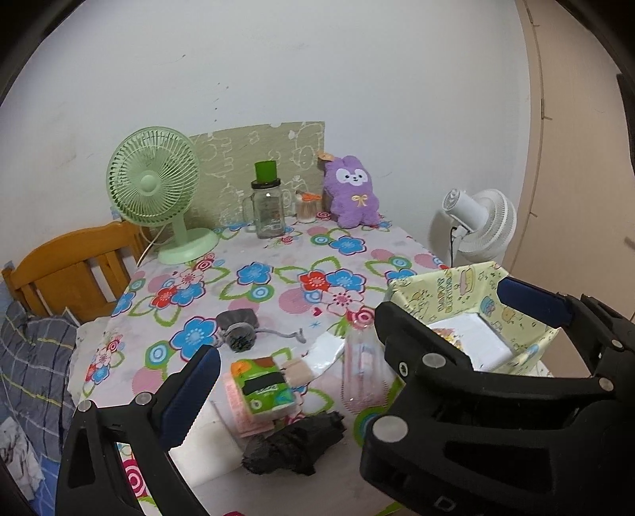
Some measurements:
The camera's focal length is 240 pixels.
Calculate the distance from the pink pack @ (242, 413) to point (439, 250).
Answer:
1.002 metres.
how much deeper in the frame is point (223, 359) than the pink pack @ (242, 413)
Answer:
0.070 metres.
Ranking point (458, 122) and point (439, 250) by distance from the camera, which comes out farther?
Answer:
Point (439, 250).
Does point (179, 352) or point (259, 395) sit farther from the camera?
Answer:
Point (179, 352).
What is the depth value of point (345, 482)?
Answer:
0.170 metres.
